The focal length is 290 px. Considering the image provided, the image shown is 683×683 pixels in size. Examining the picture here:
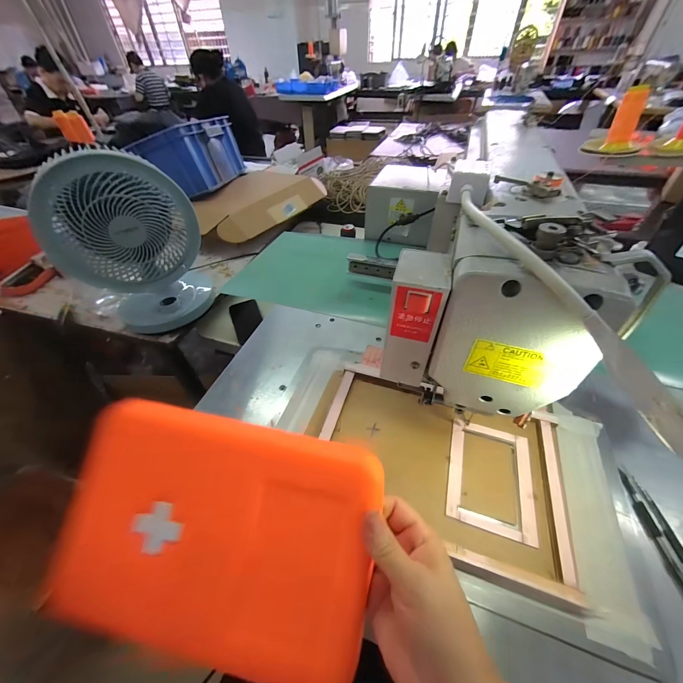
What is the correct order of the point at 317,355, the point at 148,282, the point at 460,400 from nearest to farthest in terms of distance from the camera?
the point at 460,400, the point at 317,355, the point at 148,282

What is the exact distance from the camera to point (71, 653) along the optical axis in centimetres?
41.6

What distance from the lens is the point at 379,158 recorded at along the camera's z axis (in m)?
1.20

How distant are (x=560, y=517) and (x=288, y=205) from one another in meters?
0.91

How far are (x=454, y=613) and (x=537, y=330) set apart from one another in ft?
0.65

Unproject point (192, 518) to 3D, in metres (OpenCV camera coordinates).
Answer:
(-0.126, 0.150, 0.245)

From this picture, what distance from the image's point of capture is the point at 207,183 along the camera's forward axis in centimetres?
84.4

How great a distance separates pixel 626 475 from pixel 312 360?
43.2cm

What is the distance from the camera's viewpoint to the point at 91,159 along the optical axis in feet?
1.35

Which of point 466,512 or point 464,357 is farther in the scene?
point 466,512

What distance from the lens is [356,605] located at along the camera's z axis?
8.43 inches

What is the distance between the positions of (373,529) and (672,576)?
0.32 metres

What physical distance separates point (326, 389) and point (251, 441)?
0.20 meters

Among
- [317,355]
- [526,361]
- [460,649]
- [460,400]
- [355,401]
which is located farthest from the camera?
[317,355]

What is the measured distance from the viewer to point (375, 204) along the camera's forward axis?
70.1 centimetres

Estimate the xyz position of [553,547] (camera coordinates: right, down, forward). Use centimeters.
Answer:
(21.8, 21.2, 29.7)

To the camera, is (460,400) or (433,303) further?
(460,400)

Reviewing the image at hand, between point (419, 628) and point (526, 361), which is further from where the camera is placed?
point (526, 361)

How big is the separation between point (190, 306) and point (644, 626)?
752 mm

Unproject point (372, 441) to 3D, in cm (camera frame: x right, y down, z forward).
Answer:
(4.1, 13.2, 38.2)

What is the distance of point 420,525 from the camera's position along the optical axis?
0.757 ft

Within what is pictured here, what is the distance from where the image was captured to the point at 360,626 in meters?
0.22

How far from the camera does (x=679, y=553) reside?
0.952 feet
